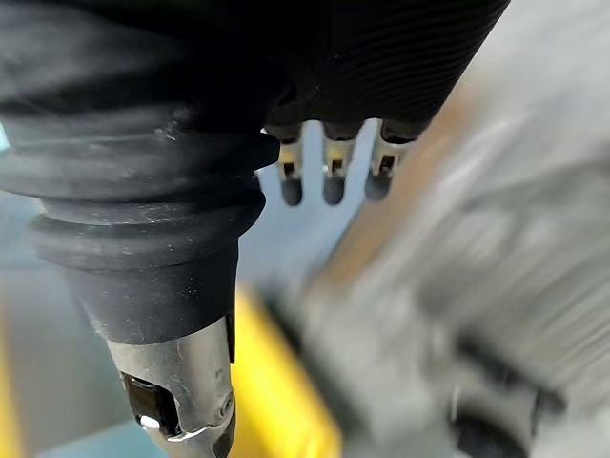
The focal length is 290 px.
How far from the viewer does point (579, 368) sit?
438 millimetres

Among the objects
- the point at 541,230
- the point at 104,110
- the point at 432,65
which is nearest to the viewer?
the point at 104,110

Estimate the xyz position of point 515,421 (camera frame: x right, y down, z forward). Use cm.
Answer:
(39.0, 32.2, 50.3)

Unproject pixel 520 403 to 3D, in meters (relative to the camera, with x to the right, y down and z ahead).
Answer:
(0.393, 0.285, 0.496)

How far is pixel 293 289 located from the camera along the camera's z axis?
882 millimetres

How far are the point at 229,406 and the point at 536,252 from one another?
0.561 m

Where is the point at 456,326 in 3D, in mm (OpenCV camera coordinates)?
(313, 169, 562)

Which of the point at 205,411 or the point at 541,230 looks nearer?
the point at 205,411

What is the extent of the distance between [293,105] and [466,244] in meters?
0.570

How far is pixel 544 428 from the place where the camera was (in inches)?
18.62

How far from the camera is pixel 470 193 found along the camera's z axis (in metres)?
0.527

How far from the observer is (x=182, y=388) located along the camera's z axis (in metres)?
0.071

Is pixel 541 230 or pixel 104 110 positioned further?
pixel 541 230

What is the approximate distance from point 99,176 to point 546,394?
0.672 metres

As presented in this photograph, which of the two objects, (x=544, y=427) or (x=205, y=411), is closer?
(x=205, y=411)

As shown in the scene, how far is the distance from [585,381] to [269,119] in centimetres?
63.2

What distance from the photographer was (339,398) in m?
0.793

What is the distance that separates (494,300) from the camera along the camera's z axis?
20.20 inches

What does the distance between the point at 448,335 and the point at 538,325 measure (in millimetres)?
150

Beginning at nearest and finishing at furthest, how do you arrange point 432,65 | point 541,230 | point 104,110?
point 104,110 < point 432,65 < point 541,230

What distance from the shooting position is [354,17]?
0.048 meters

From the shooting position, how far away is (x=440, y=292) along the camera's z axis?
0.576 m

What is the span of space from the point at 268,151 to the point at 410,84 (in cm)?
4.0
